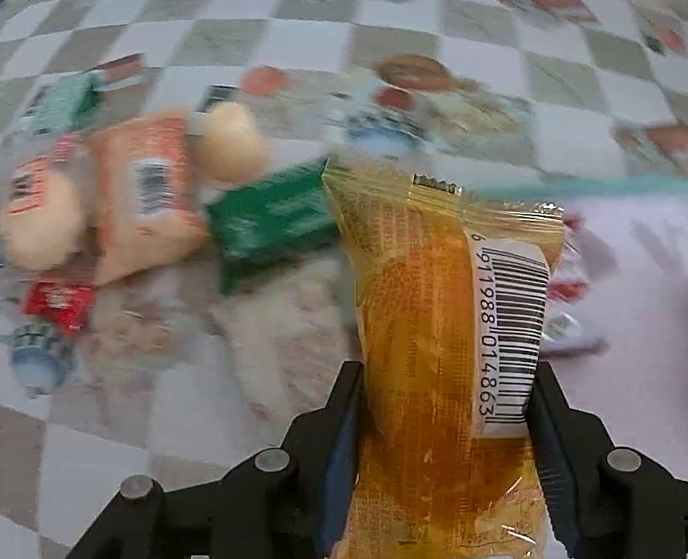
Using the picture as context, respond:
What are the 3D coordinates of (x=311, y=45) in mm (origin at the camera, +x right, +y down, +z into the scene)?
(-30, -168, 304)

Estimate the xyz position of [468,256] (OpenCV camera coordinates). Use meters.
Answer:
(0.029, -0.005, 0.106)

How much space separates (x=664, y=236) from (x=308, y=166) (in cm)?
22.3

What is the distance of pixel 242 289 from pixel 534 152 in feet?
0.640

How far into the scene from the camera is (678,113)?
0.288m

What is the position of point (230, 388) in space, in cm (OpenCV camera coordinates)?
(-5.5, 5.1, 21.0)

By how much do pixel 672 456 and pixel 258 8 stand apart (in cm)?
42.5

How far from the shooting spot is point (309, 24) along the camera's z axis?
12.39 inches

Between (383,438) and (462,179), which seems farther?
(462,179)

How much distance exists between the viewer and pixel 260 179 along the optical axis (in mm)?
227

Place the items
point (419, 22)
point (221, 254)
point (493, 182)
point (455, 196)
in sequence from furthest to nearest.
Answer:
1. point (419, 22)
2. point (493, 182)
3. point (221, 254)
4. point (455, 196)

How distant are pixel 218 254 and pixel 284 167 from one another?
0.211 feet

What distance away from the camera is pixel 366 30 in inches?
12.28

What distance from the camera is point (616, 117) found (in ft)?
0.924

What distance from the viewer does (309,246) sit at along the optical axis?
226 millimetres

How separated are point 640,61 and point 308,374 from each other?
379 millimetres

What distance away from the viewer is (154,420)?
20.4 centimetres

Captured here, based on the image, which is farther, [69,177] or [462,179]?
[462,179]

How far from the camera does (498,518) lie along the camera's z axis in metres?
0.103

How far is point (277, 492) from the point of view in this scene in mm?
75

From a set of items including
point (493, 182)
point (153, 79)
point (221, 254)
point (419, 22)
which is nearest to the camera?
point (221, 254)

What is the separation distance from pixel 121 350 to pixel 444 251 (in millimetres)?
183

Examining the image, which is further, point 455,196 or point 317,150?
point 317,150
